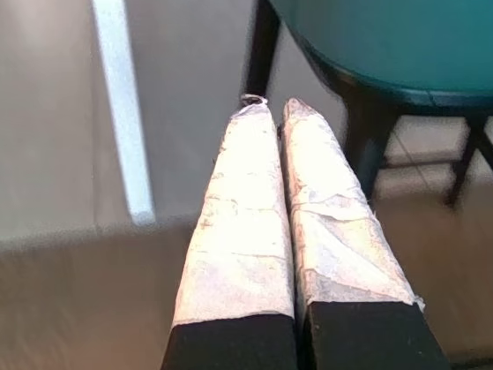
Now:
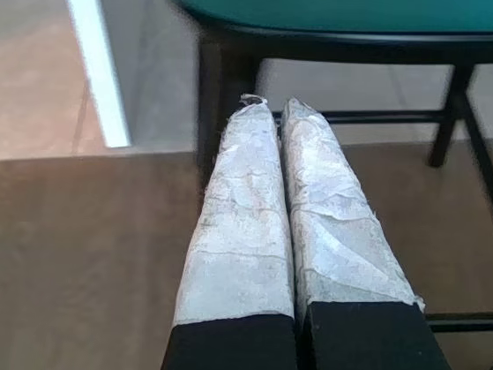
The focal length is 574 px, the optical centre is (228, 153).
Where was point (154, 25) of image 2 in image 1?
[150, 91]
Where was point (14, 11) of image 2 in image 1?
[1, 85]
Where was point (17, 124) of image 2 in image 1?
[30, 201]
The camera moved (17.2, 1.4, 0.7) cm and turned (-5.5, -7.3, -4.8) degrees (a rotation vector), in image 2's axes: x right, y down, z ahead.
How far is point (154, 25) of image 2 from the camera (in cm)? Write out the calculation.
Match in image 1: (150, 91)
Lens distortion: small
Without the rotation = (150, 91) rotated by (5.5, 7.3, 4.8) degrees = (231, 32)
Shift in x = 231 − 154 = 77 px
Pixels from centre = 231 − 228 = 3 px
Depth = (focal length × move right − pixels from centre × move ahead) / shift = (574 × 17.2 − 3 × 0.7) / 77 = (9872.8 − 2.1) / 77 = 9870.7 / 77 = 128.2 cm
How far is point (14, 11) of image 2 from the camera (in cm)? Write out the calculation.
Match in image 1: (1, 85)
Lens distortion: small
Without the rotation = (1, 85) rotated by (5.5, 7.3, 4.8) degrees = (87, 17)
Shift in x = 87 − 14 = 73 px
Pixels from centre = 87 − 228 = -141 px
Depth = (focal length × move right − pixels from centre × move ahead) / shift = (574 × 17.2 − (-141) × 0.7) / 73 = (9872.8 − (-98.7)) / 73 = 9971.5 / 73 = 136.6 cm
